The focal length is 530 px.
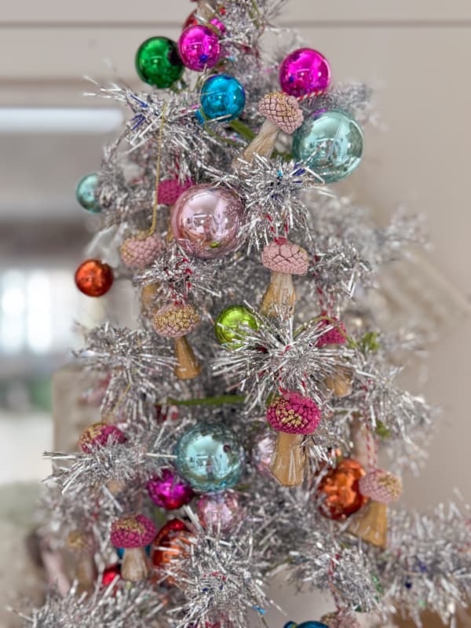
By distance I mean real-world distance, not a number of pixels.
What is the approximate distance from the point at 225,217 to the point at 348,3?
0.78 m

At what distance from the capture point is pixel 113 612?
0.59 metres

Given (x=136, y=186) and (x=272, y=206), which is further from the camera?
(x=136, y=186)

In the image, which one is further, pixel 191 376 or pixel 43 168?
pixel 43 168

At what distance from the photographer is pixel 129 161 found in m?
0.64

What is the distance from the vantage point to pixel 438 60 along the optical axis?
102 cm

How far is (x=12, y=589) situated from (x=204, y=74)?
0.78 meters

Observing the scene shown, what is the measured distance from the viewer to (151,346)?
55 centimetres

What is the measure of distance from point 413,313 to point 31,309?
3.09 ft

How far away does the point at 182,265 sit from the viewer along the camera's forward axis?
488 millimetres

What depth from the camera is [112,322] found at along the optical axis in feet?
1.99

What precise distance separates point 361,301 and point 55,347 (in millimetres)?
940

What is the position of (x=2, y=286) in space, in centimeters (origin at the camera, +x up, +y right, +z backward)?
(7, -60, -136)

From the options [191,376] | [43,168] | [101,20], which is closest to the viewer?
[191,376]

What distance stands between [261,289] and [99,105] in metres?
0.69

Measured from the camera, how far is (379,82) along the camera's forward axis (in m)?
1.00

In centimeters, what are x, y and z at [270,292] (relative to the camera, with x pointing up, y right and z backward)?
(2, 3, -49)

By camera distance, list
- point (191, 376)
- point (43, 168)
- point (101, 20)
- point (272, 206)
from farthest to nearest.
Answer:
point (43, 168) → point (101, 20) → point (191, 376) → point (272, 206)

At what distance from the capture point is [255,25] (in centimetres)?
54

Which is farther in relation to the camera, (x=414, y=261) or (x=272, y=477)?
(x=414, y=261)

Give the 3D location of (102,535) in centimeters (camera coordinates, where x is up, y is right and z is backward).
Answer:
(-29, -18, -70)

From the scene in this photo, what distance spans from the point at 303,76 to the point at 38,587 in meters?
0.82

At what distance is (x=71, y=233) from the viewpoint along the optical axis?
1.35 metres
